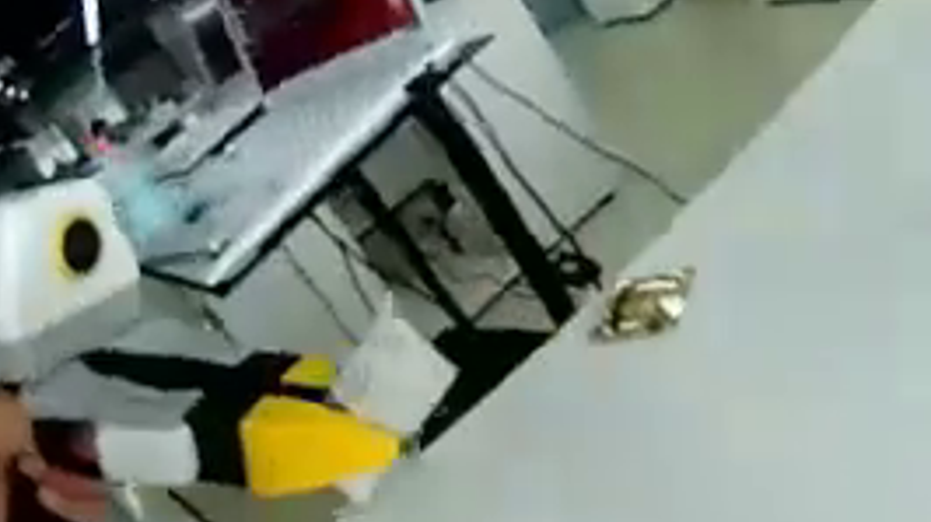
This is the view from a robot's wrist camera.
<question>If the sachet seen at x=393, y=376 drifted to the right in the image, would it gain clearance from the gold packet seen at x=635, y=303?</question>
<answer>no</answer>
<question>If an editor dragged the two together until they overlapped, respecting occlusion by depth, which of the gold packet seen at x=635, y=303 or the sachet seen at x=393, y=376 would stay fully visible?</question>
<answer>the sachet</answer>
<question>Which of the gold packet seen at x=635, y=303 or the sachet seen at x=393, y=376 could be slid left, as the camera sees it, without getting any closer to the other?</question>
<answer>the sachet</answer>
<question>If a photographer sorted just the gold packet seen at x=635, y=303 and the sachet seen at x=393, y=376 into near and far layers, would the gold packet seen at x=635, y=303 go in the background or the foreground?</question>
<answer>the background</answer>
